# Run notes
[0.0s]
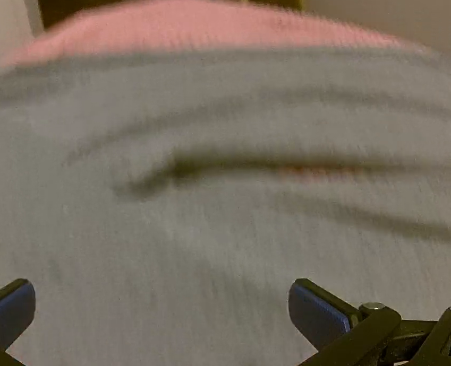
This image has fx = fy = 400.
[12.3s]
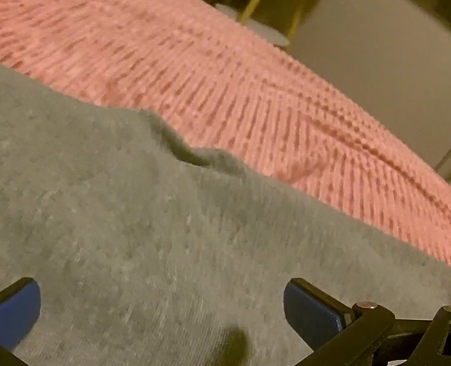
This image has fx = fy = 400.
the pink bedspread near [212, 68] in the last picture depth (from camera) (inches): 16.8
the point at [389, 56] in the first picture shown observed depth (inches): 21.5
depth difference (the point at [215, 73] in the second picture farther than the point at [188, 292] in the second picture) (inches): 9.6
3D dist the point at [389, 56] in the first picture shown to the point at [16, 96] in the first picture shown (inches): 20.5
